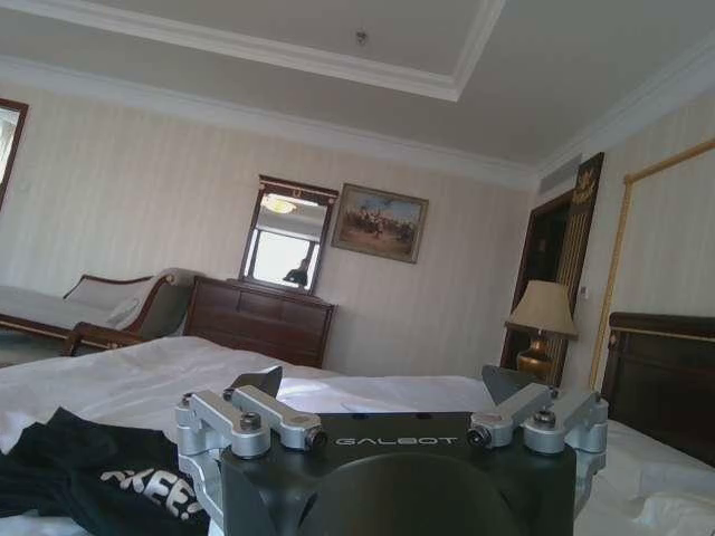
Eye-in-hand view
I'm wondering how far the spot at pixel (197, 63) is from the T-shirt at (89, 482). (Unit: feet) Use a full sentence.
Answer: The actual distance between the T-shirt at (89, 482) and the spot at pixel (197, 63) is close to 10.9 feet.
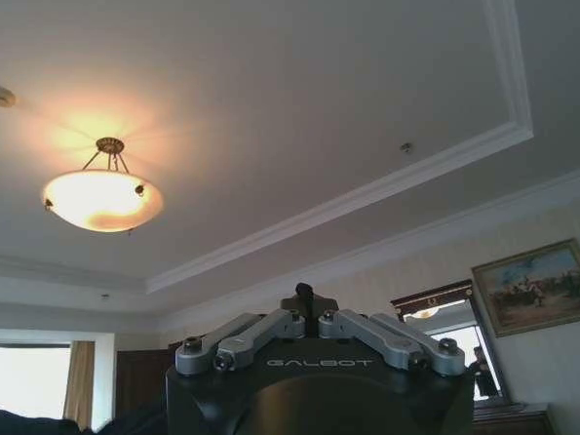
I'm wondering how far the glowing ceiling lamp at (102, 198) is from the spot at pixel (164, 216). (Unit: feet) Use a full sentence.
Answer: The actual distance between the spot at pixel (164, 216) and the glowing ceiling lamp at (102, 198) is close to 3.5 feet.
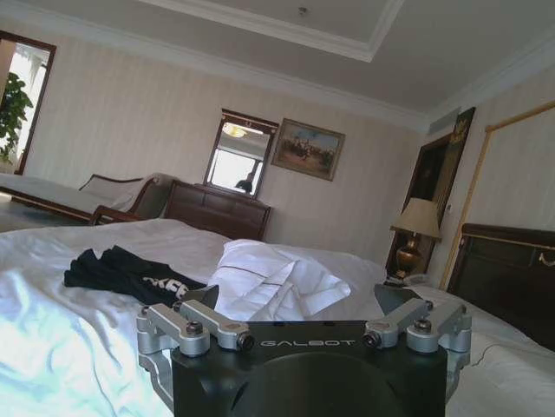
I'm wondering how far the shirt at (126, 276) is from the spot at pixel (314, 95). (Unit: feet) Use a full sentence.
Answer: The actual distance between the spot at pixel (314, 95) and the shirt at (126, 276) is close to 12.0 feet.
